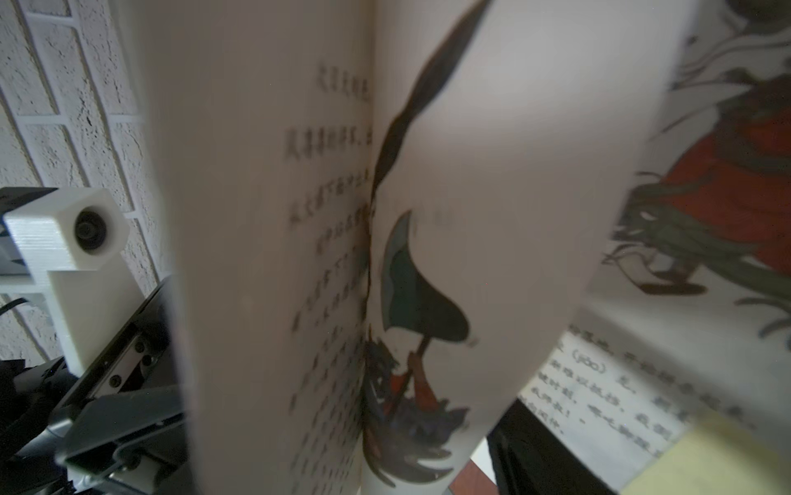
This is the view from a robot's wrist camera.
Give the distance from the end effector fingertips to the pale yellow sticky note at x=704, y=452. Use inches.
The pale yellow sticky note at x=704, y=452 is 3.9 inches away.
